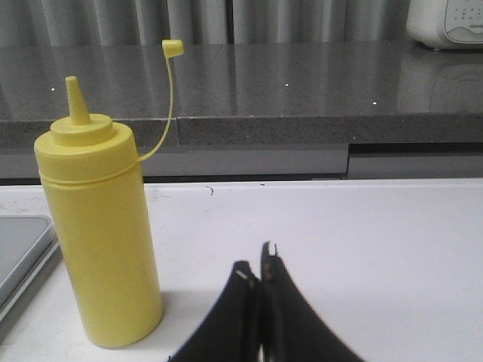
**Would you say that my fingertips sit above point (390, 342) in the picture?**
yes

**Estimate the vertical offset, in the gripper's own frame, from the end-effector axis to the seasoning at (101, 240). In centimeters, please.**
down: 6.1

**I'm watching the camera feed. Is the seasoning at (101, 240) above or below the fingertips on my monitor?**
above

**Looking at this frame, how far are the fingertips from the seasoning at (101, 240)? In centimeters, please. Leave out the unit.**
18.4

